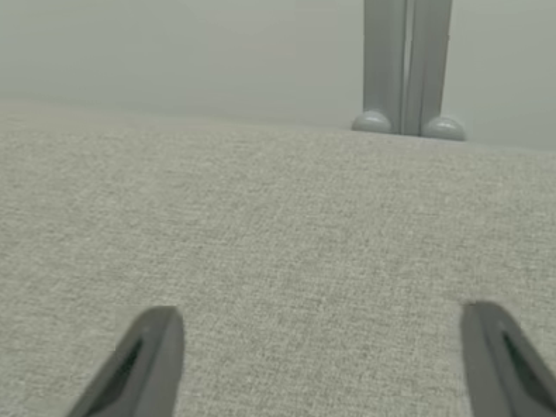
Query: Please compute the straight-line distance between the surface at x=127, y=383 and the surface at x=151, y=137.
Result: Estimated: 11.6 inches.
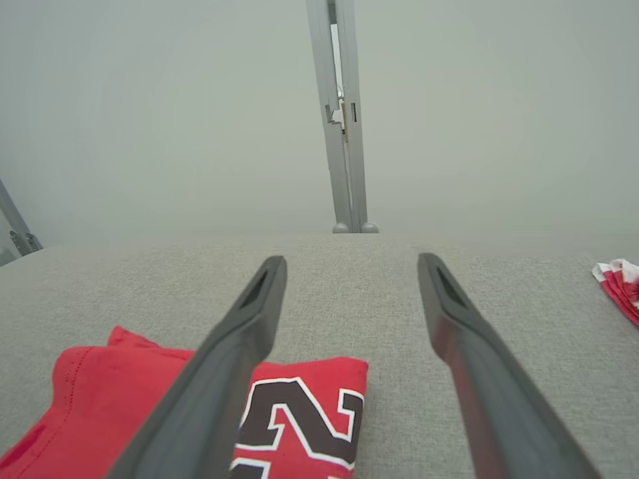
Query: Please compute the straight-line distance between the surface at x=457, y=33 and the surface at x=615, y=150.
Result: Estimated: 14.4 inches.
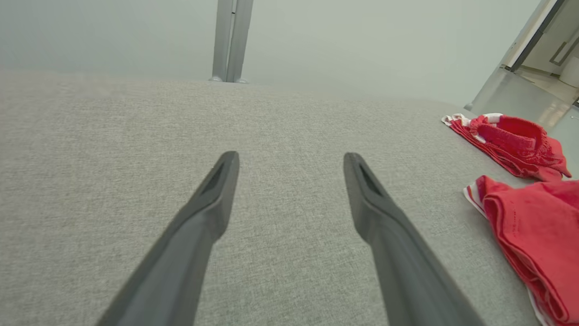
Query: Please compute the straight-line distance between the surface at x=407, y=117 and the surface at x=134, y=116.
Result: Estimated: 15.9 inches.
